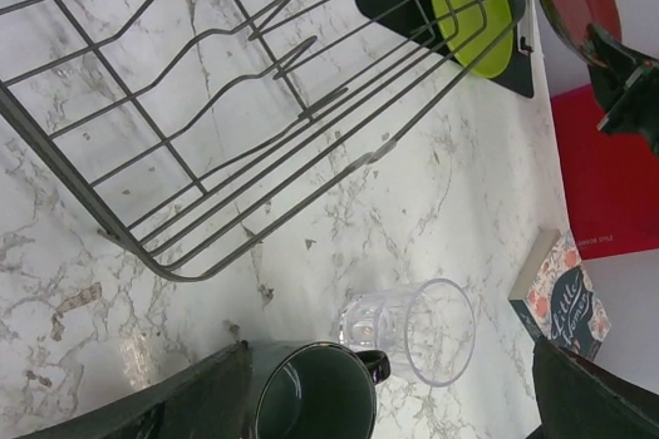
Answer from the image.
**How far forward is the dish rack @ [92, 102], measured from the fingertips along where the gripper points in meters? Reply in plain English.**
0.197 m or so.

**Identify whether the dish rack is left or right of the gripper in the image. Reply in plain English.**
Left, judging by the image.

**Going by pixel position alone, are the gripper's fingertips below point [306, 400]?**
No.

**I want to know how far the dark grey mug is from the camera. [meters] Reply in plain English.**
0.372 m from the camera.

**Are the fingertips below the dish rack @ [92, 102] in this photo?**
Yes.

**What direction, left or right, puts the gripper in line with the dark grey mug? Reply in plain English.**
Confirmed: left.

